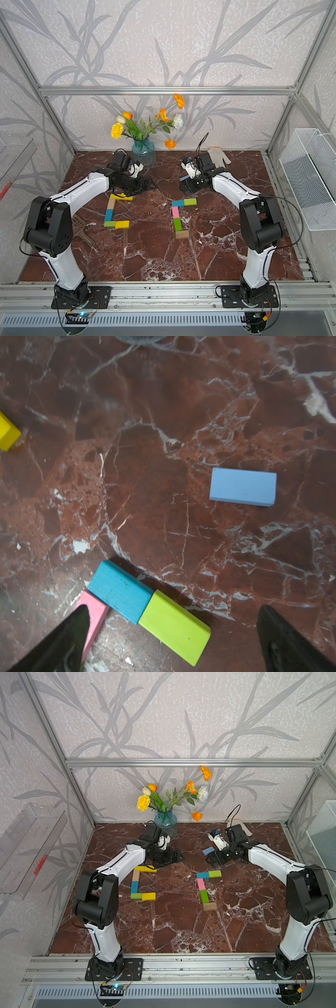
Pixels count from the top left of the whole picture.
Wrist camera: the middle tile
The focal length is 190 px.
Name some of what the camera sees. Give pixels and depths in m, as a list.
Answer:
- light blue block (243, 486): 0.182 m
- lime block (173, 625): 0.171 m

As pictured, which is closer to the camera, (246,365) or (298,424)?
(298,424)

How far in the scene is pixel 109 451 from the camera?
229 millimetres

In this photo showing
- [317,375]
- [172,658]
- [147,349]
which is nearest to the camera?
[172,658]

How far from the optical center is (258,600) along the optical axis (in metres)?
0.177

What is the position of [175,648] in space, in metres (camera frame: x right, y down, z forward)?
(0.007, 0.120, 0.168)

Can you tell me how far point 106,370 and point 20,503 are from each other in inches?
7.51

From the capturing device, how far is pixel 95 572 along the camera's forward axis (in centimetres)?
20.6

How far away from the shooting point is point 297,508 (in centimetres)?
18.5

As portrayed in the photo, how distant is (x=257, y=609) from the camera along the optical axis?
175mm

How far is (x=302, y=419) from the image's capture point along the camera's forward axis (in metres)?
0.199

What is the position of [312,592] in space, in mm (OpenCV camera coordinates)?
(133, 76, 170)

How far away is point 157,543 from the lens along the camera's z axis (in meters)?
0.201

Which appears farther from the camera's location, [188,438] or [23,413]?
[23,413]

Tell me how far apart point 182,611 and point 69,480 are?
0.612 feet

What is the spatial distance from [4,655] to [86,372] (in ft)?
1.071

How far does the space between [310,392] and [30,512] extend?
0.345m

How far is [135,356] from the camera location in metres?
0.247
